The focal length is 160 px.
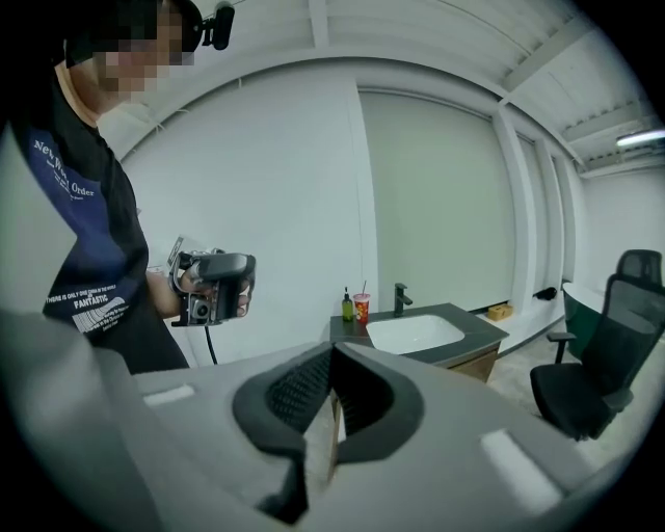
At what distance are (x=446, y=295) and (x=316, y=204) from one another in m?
1.15

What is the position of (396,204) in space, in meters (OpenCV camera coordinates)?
(0.418, -0.410, 0.993)

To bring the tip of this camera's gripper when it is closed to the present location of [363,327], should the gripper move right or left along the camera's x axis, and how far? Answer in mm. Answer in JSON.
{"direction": "right", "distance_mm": 145}

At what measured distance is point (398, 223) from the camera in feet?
3.29

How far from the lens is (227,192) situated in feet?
2.89

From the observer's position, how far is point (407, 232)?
1008 mm

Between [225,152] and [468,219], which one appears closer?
[225,152]

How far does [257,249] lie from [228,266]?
823 millimetres

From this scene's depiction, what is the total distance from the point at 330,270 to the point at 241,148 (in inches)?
41.58

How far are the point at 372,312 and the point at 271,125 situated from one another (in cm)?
143.4

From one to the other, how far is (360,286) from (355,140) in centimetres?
92.0

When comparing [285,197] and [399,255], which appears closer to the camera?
[285,197]

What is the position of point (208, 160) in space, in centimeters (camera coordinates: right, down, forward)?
(-95.1, -77.7, 85.4)

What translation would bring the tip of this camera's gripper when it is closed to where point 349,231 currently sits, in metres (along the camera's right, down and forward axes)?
(0.091, -0.245, 0.792)

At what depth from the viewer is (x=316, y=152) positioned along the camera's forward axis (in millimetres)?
850

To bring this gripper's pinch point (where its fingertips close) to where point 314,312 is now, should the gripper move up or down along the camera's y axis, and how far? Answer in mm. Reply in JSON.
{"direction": "down", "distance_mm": 249}

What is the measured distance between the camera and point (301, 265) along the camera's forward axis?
36.36 inches

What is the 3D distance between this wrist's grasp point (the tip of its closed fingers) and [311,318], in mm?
910

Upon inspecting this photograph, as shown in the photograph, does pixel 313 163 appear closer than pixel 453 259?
Yes

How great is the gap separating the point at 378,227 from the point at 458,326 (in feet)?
2.43

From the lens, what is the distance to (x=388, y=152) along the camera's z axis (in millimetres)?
961

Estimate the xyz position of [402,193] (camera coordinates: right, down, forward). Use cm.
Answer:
(46.8, -48.9, 98.6)

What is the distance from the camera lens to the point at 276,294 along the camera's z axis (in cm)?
94.5

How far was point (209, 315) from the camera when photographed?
201 mm

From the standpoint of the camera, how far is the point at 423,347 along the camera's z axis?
0.62 metres
